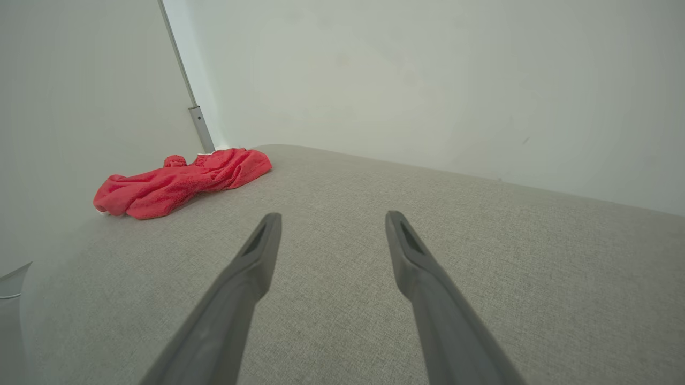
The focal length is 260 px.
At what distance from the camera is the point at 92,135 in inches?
32.38

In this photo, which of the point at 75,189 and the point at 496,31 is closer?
the point at 496,31

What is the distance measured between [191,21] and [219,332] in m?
1.248

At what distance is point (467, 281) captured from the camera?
0.193 metres

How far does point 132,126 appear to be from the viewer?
910 millimetres

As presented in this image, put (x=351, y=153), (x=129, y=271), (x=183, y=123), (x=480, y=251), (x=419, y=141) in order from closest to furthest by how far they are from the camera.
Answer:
(x=480, y=251) → (x=129, y=271) → (x=419, y=141) → (x=351, y=153) → (x=183, y=123)

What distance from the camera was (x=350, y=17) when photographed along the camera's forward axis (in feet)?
1.873

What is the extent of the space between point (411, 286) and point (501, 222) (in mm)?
212

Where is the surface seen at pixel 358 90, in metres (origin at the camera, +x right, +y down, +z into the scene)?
(0.042, -0.297, 0.639)

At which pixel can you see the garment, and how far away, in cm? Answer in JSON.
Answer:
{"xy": [176, 182], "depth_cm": 33.7}

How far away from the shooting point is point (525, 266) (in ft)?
0.651

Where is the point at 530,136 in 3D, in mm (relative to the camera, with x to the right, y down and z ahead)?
(338, -136, 459)

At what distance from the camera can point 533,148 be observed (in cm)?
46.4

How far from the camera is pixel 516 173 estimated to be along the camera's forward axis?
502 mm

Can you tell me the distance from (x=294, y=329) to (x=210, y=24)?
1083 millimetres

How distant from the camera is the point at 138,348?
193mm

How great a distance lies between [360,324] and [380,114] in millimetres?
559

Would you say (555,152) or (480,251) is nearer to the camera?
(480,251)
